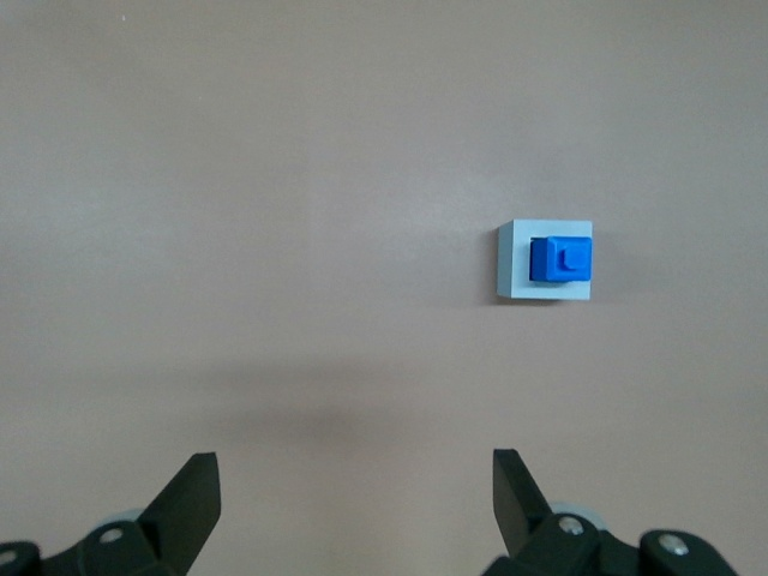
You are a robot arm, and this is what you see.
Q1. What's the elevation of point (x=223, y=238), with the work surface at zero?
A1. Its height is 0.000 m.

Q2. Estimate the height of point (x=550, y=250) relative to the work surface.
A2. It's 0.134 m up.

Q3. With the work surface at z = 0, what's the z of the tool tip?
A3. I'd estimate 0.456 m.

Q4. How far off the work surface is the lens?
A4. The camera is at 0.609 m.

